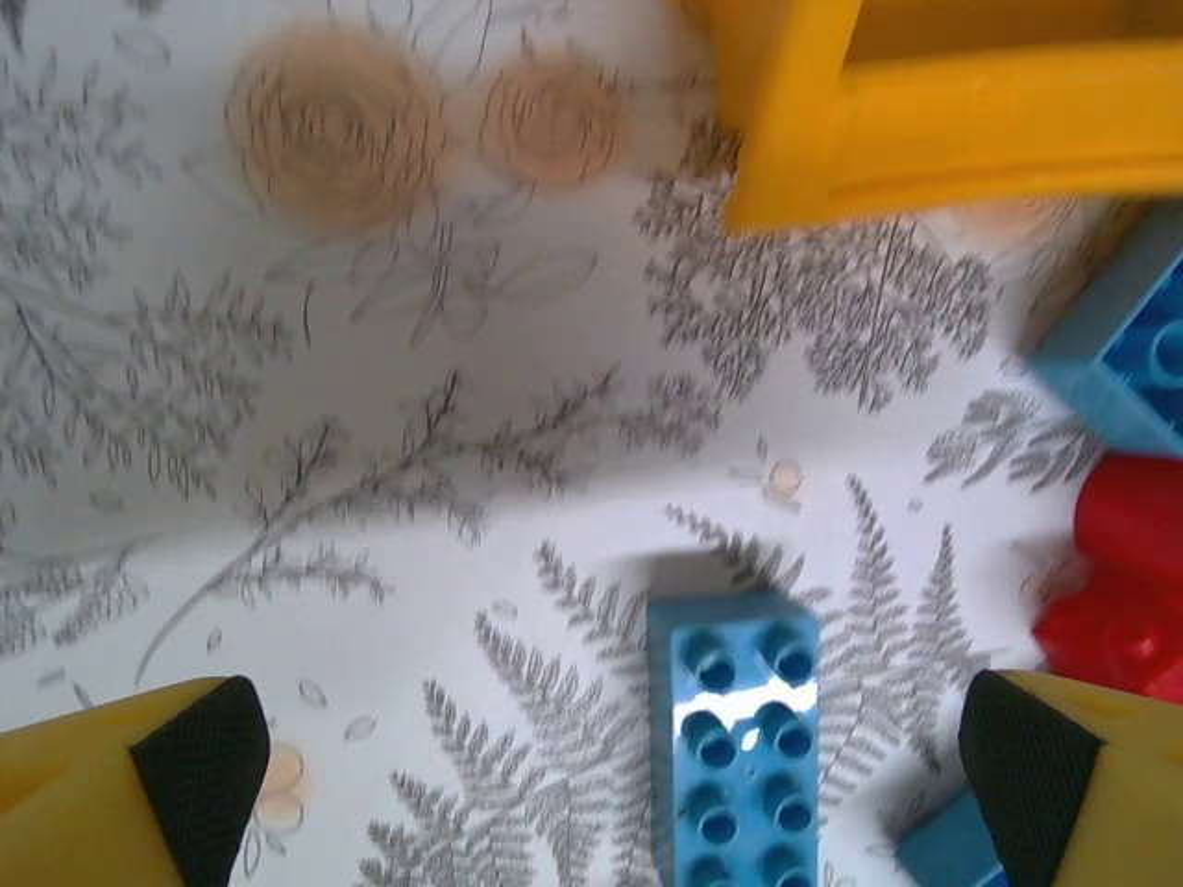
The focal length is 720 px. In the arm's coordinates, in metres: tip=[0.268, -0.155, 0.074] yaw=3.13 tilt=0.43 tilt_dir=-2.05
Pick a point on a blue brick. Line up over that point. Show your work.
Blue brick: pixel (947, 850)
Where the gripper would land: (550, 585)
Offset right in the picture ≈ 0.090 m
Offset up in the picture ≈ -0.066 m
Picture right, in the arm's axes = (cos(yaw), sin(yaw)) = (cos(3.13), sin(3.13)) = (-1.000, 0.012)
Picture up, in the arm's axes = (-sin(yaw), cos(yaw)) = (-0.012, -1.000)
Move = offset right · picture right + offset up · picture up = 0.090 · (-1.000, 0.012) + (-0.066) · (-0.012, -1.000) = (-0.089, 0.067) m
Target = tip + move = (0.268, -0.155) + (-0.089, 0.067) = (0.179, -0.088) m
Distance to move = √((-0.089)² + 0.067²) = 0.111 m
Lined up before moving (within 0.02 m)? 0.111 ≥ 0.02, so no
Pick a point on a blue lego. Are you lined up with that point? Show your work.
Blue lego: pixel (732, 660)
Where the gripper would land: (550, 585)
Offset right in the picture ≈ 0.033 m
Offset up in the picture ≈ -0.011 m
Picture right, in the arm's axes = (cos(yaw), sin(yaw)) = (cos(3.13), sin(3.13)) = (-1.000, 0.012)
Picture up, in the arm's axes = (-sin(yaw), cos(yaw)) = (-0.012, -1.000)
Move = offset right · picture right + offset up · picture up = 0.033 · (-1.000, 0.012) + (-0.011) · (-0.012, -1.000) = (-0.033, 0.011) m
Target = tip + move = (0.268, -0.155) + (-0.033, 0.011) = (0.235, -0.144) m
Distance to move = √((-0.033)² + 0.011²) = 0.035 m
Lined up (within 0.02 m)? 0.035 ≥ 0.02, so no
